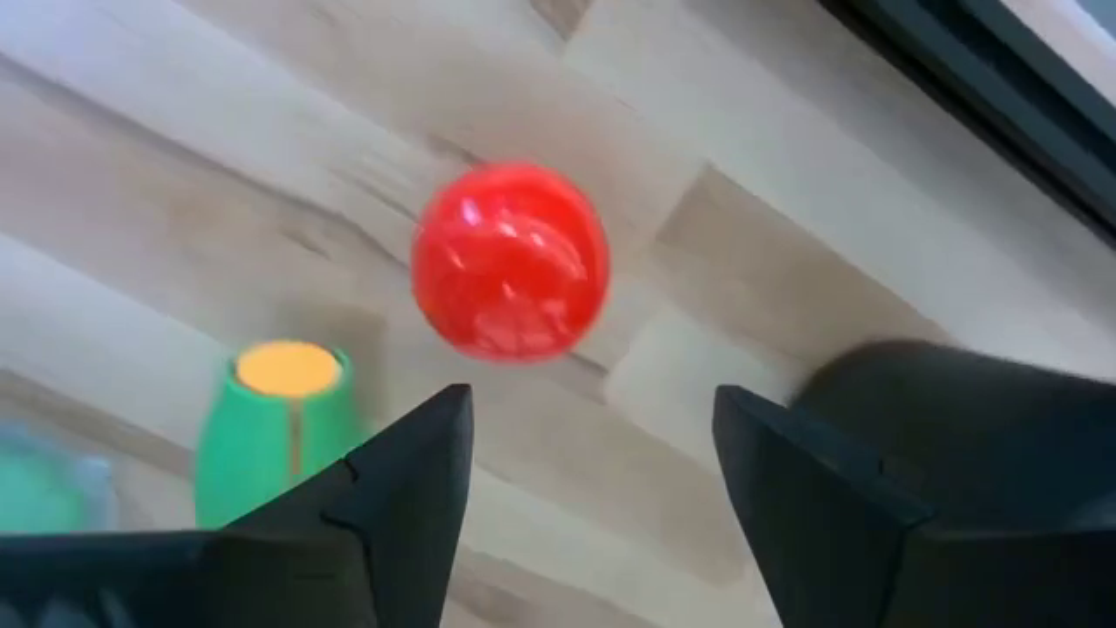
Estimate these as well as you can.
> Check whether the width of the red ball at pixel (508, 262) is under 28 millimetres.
no
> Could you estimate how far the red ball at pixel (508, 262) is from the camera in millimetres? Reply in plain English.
Approximately 140 millimetres.
